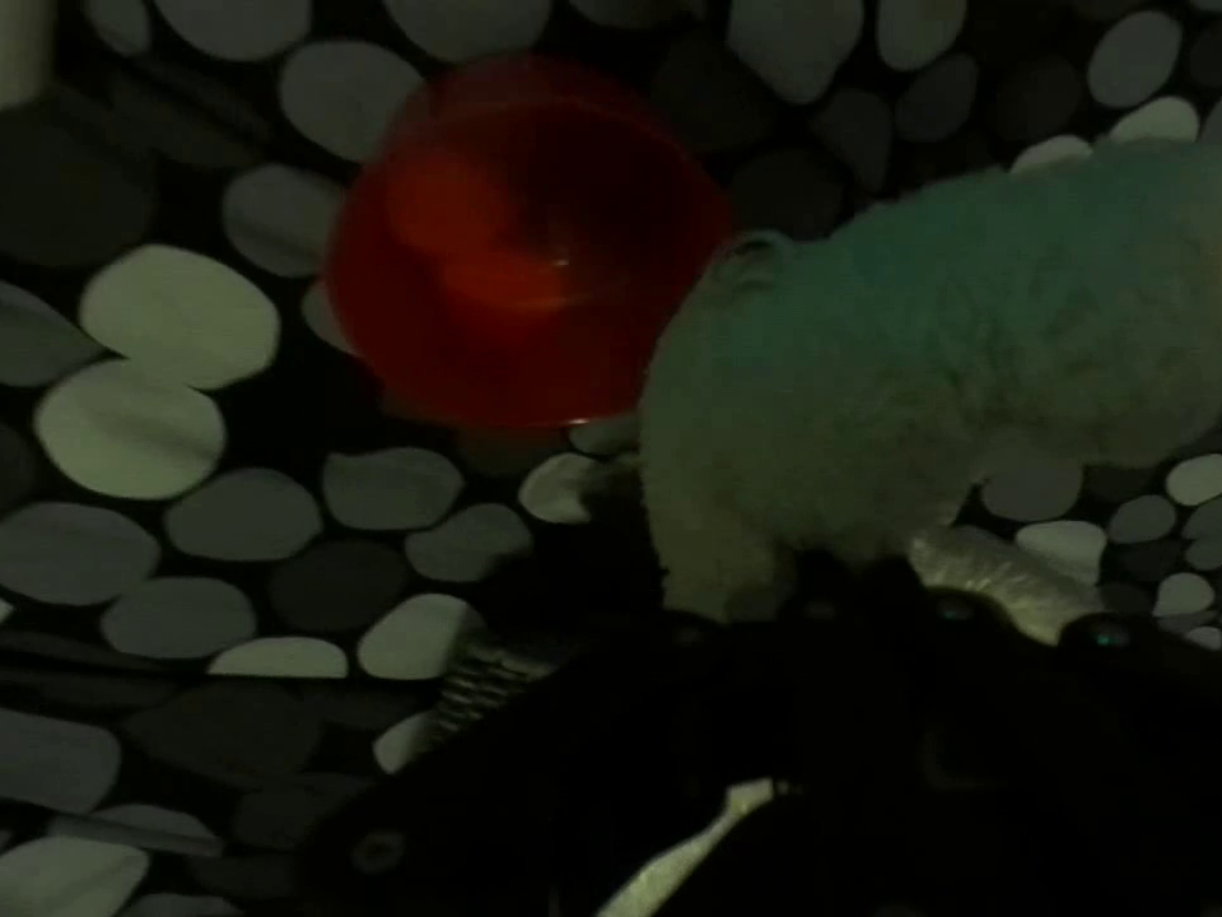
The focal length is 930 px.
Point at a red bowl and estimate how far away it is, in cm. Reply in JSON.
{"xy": [533, 218], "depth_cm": 30.2}
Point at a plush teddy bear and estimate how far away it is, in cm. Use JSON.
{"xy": [873, 403], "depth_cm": 14.0}
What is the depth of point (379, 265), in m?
0.293
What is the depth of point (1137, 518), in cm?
48.7
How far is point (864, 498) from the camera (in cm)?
14.5
